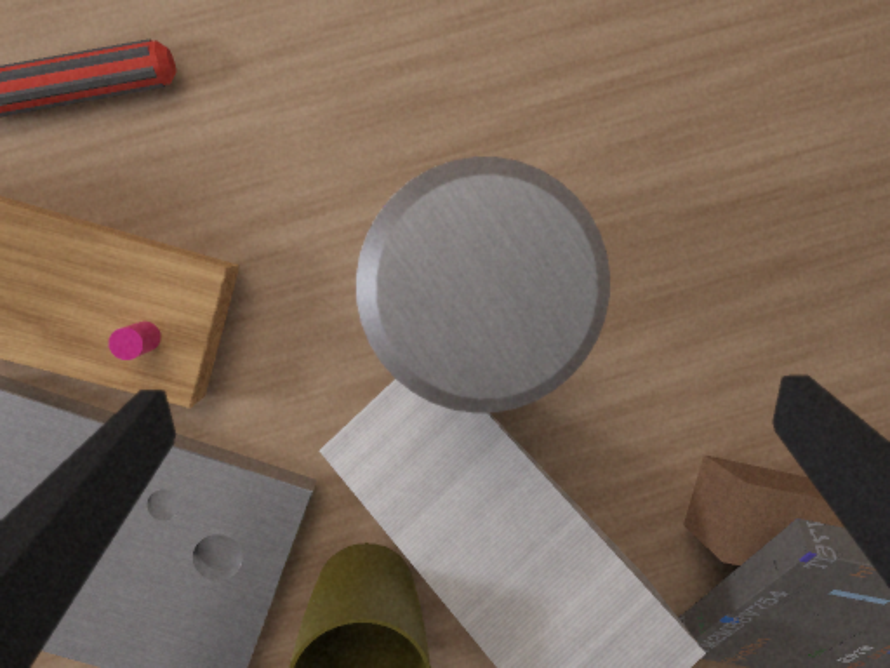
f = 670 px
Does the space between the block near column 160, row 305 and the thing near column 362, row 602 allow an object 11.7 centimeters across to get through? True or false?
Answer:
false
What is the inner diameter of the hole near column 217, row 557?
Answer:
1.9 centimeters
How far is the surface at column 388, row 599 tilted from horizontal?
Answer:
88°
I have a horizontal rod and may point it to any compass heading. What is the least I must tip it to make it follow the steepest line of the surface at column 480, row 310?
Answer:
0°
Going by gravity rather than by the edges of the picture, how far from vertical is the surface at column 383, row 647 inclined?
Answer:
5°
